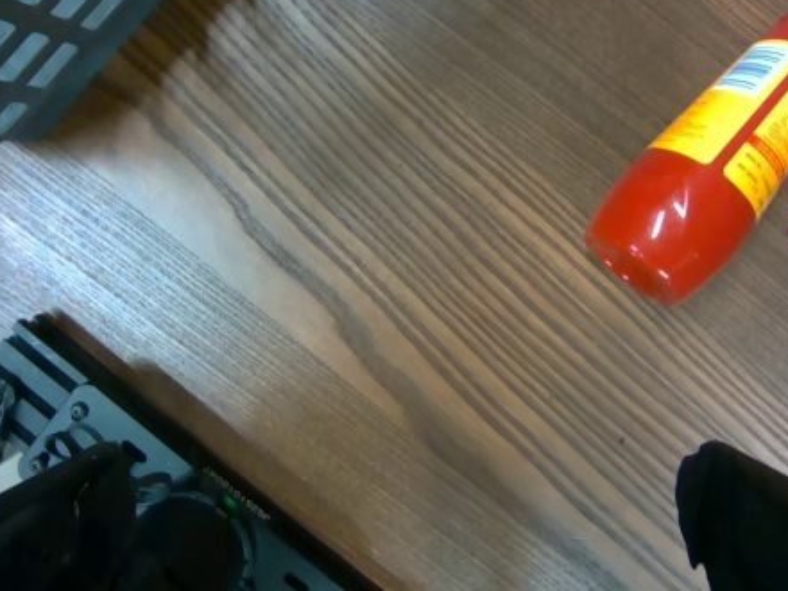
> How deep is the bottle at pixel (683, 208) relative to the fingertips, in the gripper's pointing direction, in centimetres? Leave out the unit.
16.7
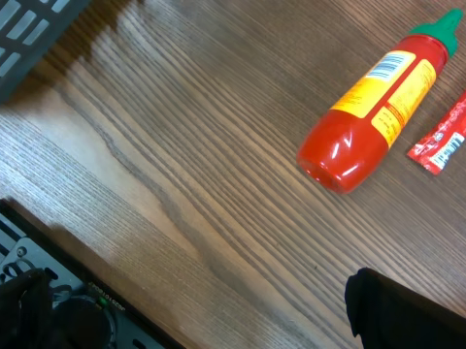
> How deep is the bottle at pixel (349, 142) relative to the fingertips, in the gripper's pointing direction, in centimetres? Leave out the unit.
16.7
